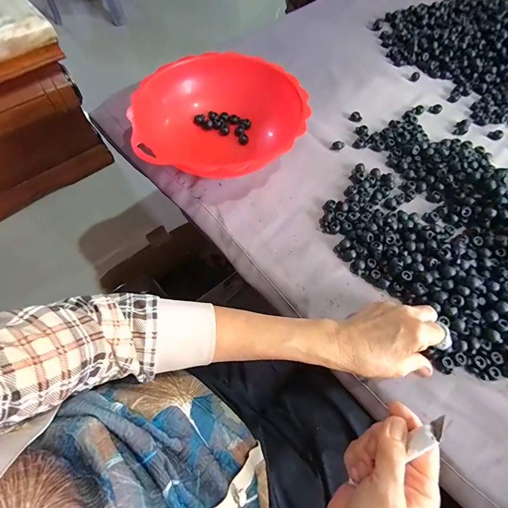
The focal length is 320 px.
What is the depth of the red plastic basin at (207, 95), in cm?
48.4
